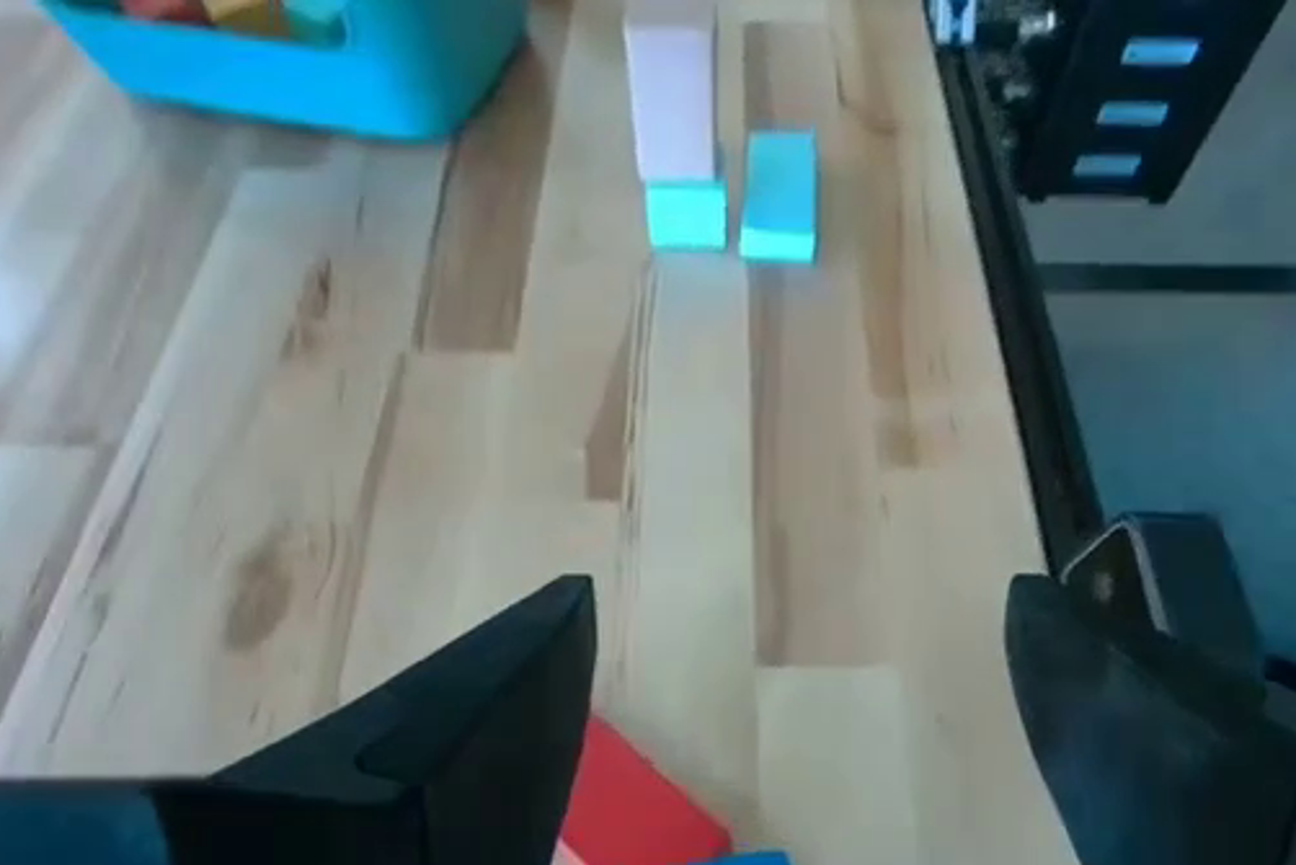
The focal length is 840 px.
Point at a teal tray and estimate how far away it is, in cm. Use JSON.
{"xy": [393, 86], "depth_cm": 33.7}
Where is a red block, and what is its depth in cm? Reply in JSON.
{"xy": [638, 830], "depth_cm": 21.5}
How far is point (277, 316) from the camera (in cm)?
32.1
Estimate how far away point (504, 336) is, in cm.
31.7
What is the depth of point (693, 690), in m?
0.249
